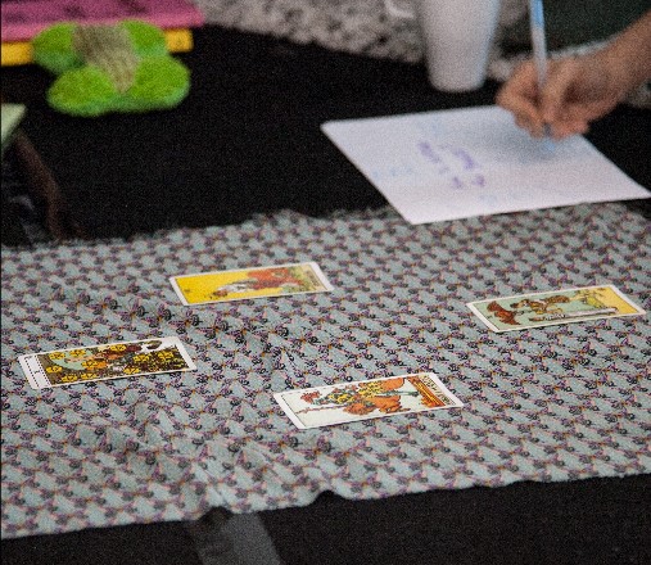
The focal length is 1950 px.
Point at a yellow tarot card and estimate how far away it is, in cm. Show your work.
Pixel: (554, 307)
Edge pixels: (473, 312), (641, 308)
Size in the image = sqrt((641 - 473)^2 + (312 - 308)^2) = 168 px
Real size ≈ 13.0 cm
Distance = focal length * real size / size in the image = 1950 * 13.0 / 168 = 150.9 cm
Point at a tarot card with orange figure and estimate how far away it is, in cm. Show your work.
Pixel: (365, 399)
Edge pixels: (281, 407), (453, 394)
Size in the image = sqrt((453 - 281)^2 + (407 - 394)^2) = 172 px
Real size ≈ 12.2 cm
Distance = focal length * real size / size in the image = 1950 * 12.2 / 172 = 138.3 cm
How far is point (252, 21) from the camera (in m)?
2.252
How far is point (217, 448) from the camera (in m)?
1.319
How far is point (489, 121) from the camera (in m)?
1.922
